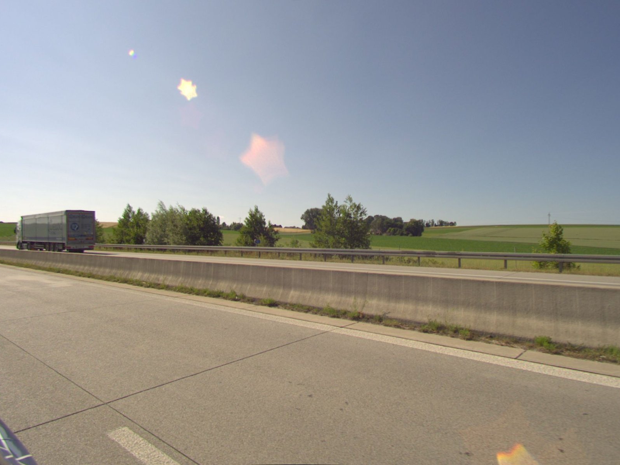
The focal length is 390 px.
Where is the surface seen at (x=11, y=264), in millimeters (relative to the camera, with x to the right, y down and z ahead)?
(-16822, 1768, 21285)

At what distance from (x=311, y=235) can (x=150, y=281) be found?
19245 millimetres

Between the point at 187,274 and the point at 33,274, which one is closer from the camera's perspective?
the point at 187,274

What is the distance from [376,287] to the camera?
6.94 m

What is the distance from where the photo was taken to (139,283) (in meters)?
12.0

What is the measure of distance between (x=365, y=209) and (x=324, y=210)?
10.1ft

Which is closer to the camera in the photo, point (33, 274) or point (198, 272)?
point (198, 272)

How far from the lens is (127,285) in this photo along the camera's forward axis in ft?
39.4

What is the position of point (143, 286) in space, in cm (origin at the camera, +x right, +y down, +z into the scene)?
(-498, 157, 1142)

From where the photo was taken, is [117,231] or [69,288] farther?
[117,231]

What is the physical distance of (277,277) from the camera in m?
8.49

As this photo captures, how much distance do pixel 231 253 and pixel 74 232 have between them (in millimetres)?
14039

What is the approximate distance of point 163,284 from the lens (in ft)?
36.8

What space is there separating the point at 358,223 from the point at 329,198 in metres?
3.01

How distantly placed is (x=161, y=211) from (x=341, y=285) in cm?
4005

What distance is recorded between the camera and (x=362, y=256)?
21.9 meters

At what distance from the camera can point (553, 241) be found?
21584mm

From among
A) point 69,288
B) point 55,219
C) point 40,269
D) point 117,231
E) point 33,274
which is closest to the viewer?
point 69,288

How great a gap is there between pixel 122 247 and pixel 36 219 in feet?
29.4

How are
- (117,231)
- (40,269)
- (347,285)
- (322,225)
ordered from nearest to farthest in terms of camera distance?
(347,285), (40,269), (322,225), (117,231)

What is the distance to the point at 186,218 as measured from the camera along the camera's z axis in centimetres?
4189

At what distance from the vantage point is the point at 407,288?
21.5 ft

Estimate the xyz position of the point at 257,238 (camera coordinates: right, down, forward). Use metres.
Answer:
(-4.81, 0.55, 35.05)
